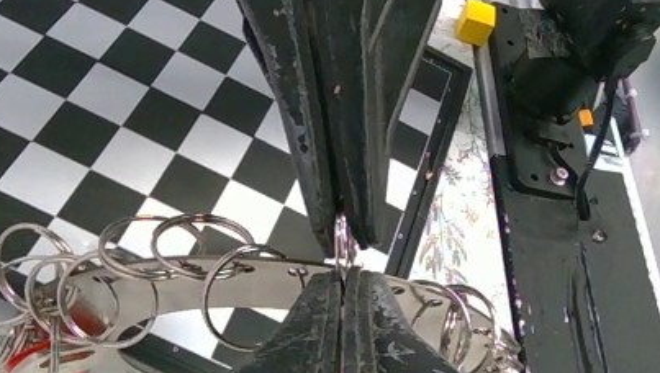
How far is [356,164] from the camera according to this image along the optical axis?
135mm

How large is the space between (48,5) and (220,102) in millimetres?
125

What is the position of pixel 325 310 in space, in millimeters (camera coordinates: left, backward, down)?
(1, -114, 20)

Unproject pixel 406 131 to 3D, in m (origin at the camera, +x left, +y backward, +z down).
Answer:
(-0.054, -0.492, -0.038)

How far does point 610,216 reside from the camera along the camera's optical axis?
534mm

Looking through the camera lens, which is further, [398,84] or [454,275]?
[454,275]

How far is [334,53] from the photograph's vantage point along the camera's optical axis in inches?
5.17

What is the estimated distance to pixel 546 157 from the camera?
540 mm

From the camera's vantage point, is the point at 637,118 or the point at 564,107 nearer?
the point at 564,107

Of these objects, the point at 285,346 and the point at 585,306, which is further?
the point at 585,306

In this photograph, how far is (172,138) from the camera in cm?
43.0

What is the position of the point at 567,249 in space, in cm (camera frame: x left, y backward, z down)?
(-17.3, -50.4, 4.6)

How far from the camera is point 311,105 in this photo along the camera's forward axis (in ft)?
0.440

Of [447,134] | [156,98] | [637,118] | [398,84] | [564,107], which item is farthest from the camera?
[637,118]

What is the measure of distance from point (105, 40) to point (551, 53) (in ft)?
1.039

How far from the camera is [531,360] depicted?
0.446m

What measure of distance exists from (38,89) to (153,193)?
0.309ft

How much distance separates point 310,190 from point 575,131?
0.473 metres

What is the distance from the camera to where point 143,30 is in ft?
1.539

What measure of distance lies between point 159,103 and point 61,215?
0.096m

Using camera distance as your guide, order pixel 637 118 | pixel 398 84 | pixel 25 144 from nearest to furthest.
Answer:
pixel 398 84, pixel 25 144, pixel 637 118

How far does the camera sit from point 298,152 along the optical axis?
0.138 m

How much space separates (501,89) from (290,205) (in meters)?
0.231
